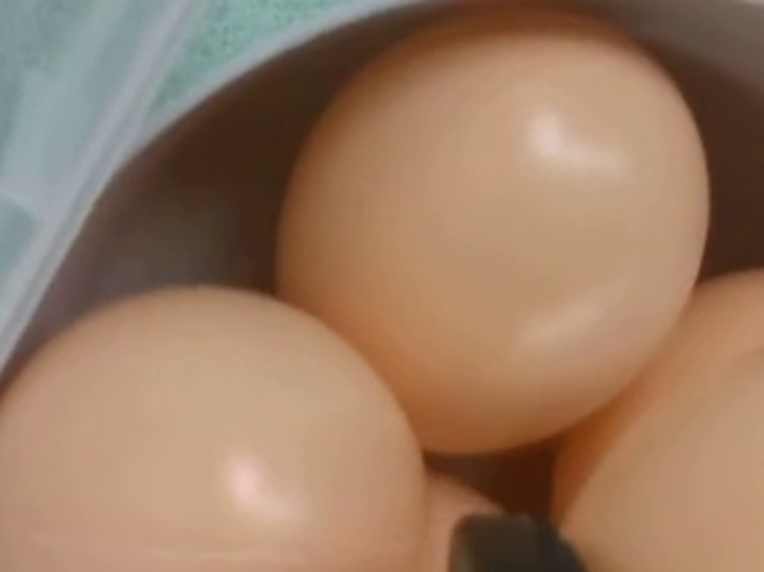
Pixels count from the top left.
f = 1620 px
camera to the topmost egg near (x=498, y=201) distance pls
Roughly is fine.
14 cm
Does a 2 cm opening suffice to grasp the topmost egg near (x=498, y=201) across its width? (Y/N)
N
